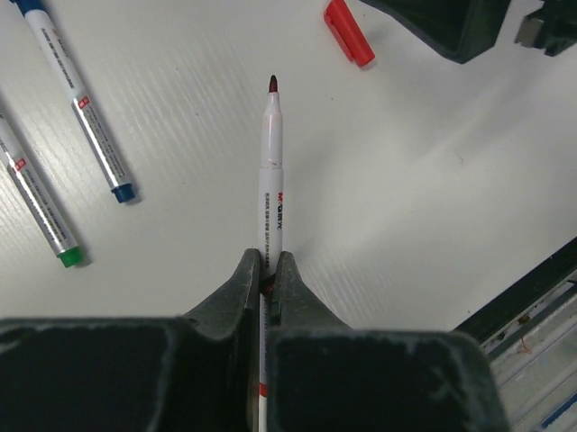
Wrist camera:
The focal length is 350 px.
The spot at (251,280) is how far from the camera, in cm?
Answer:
10.8 cm
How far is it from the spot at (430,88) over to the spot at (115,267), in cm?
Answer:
21.6 cm
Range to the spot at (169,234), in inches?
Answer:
7.4 in
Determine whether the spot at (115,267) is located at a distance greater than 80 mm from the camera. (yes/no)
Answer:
yes
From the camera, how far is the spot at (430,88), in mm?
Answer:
226 mm
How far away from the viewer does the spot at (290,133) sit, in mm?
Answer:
204 mm
